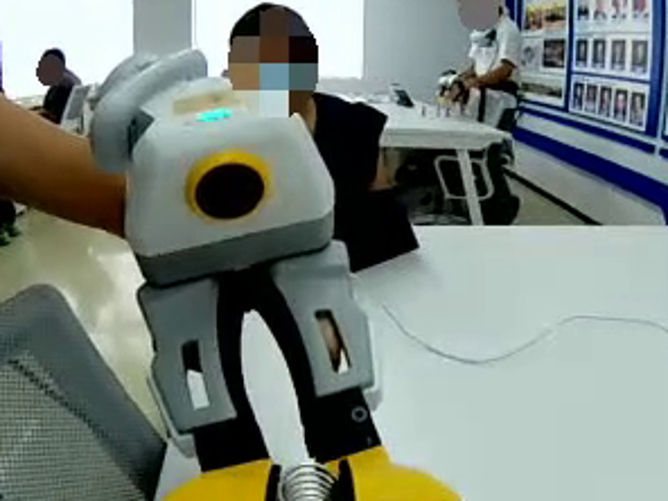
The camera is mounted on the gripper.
| pixel (1, 495) depth estimate | 21 cm. |
| depth reading for pixel (481, 156) | 247 cm. |
| nearer of pixel (438, 10) and pixel (118, 348) | Pixel (118, 348). |
| pixel (531, 73) z distance from camera | 399 cm. |
| range to pixel (414, 152) | 253 cm. |
